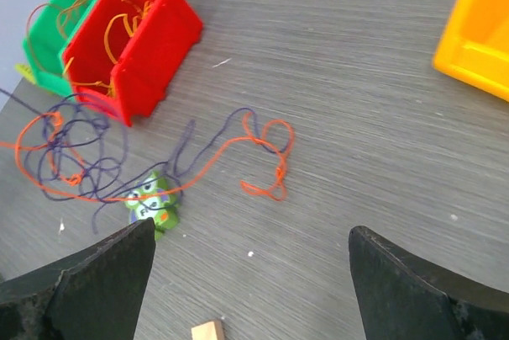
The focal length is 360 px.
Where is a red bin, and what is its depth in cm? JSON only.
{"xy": [128, 82], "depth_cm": 41.5}
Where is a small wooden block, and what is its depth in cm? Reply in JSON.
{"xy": [207, 334], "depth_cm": 31.6}
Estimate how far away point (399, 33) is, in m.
0.352
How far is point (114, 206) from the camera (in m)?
0.439
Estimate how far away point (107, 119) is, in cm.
50.4
